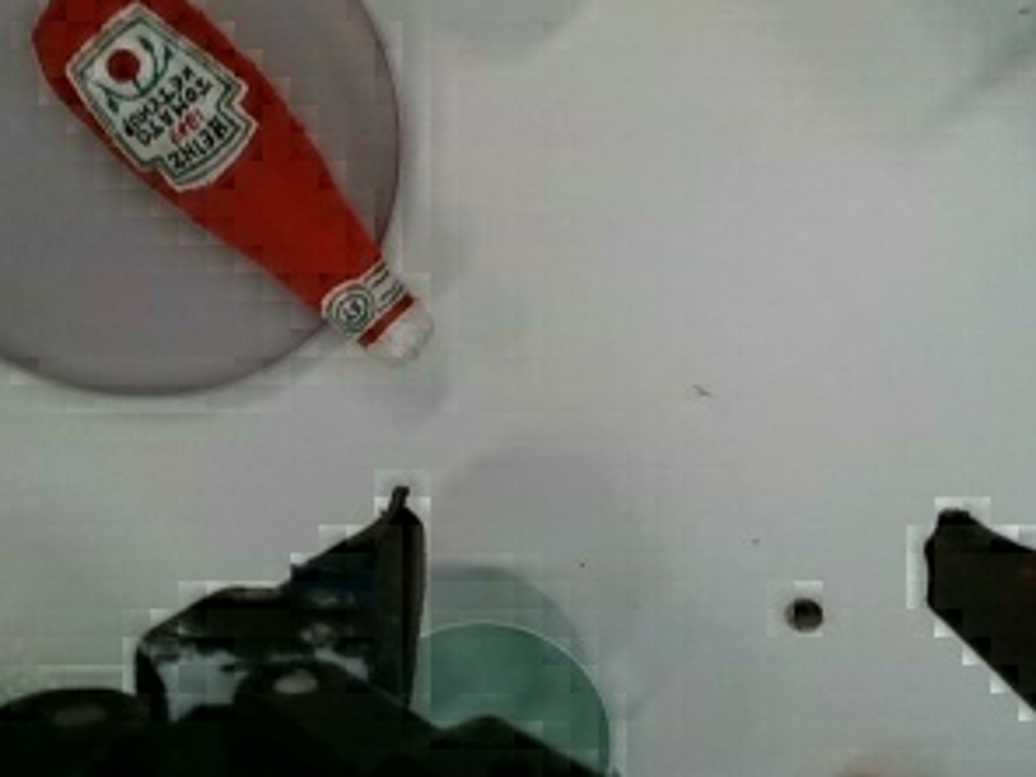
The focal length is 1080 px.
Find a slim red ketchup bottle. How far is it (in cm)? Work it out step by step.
Position in the image: (148, 71)
Edges: (193, 217), (292, 118)
Apparent size = √((292 − 193)² + (217 − 118)²) = 140 px
Actual size ≈ 5.6 cm
Distance from the camera = focal length × actual size ÷ apparent size = 1080 × 5.6 ÷ 140 = 43.2 cm
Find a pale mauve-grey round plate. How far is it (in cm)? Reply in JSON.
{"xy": [71, 271], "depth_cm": 46.6}
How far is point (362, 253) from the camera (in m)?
0.440
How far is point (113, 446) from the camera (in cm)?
48.7
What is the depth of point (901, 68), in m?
0.501
